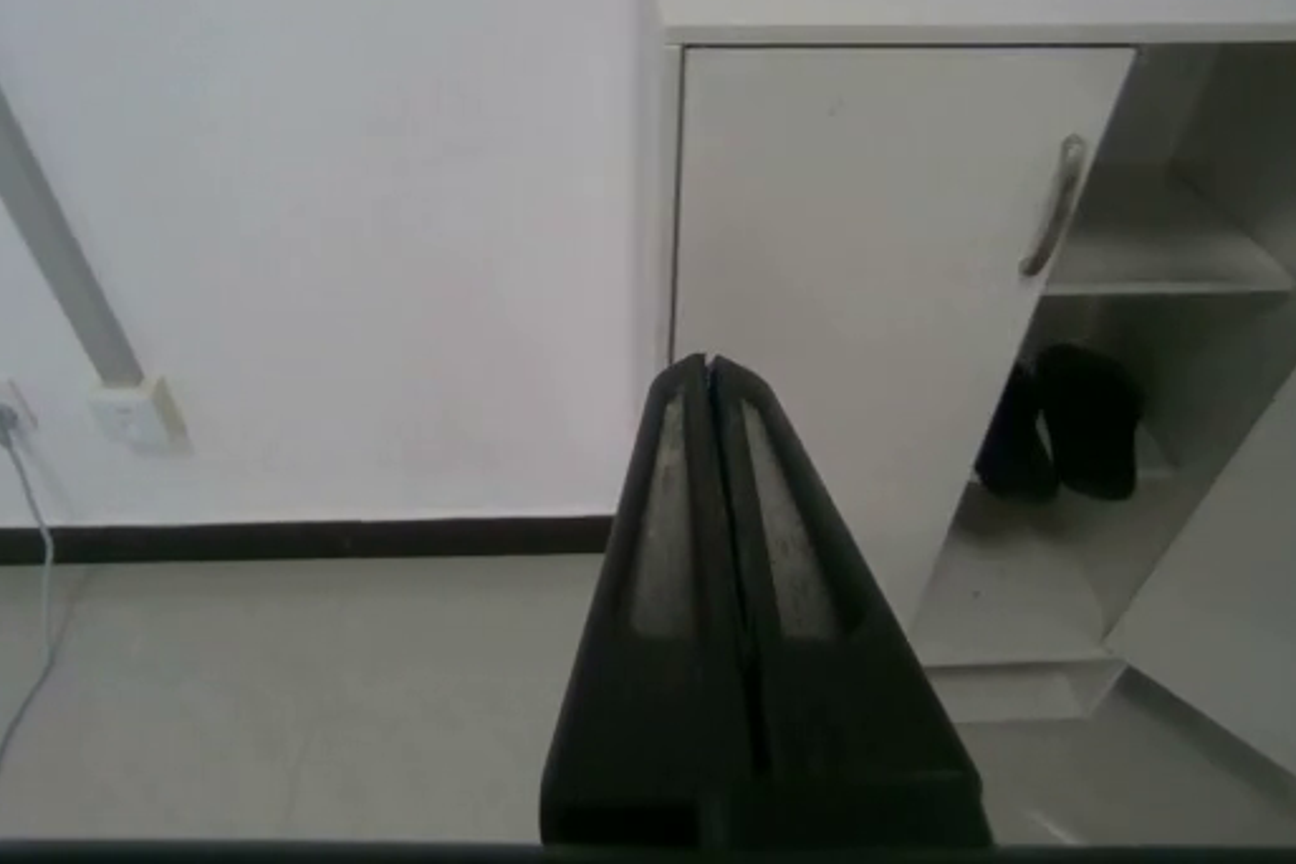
Width-wise, the black slipper at (1090, 395) comes in at 8.4 centimetres.
The handle at (1074, 147) has a depth from the camera of 47.0 centimetres.
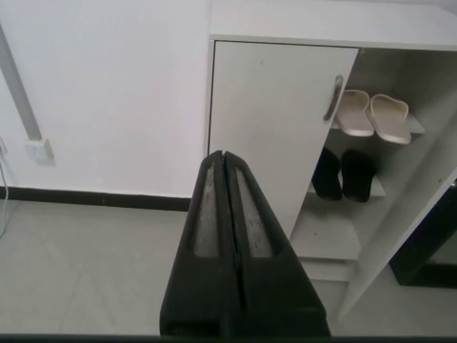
The black slipper at (358, 168) has a depth from the camera of 89.6 centimetres.
